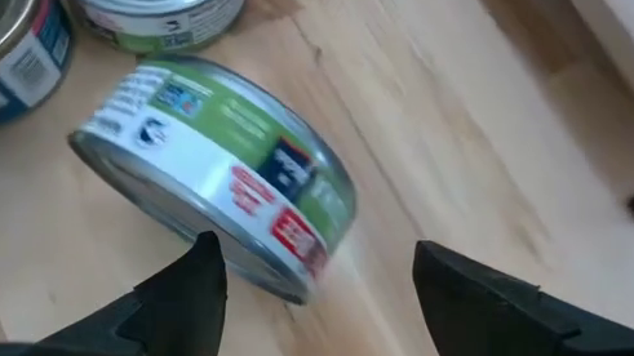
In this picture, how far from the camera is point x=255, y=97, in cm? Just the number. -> 9.9
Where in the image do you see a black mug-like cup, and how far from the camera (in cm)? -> No black mug-like cup in this image.
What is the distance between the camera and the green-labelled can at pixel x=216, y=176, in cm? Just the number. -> 9.0
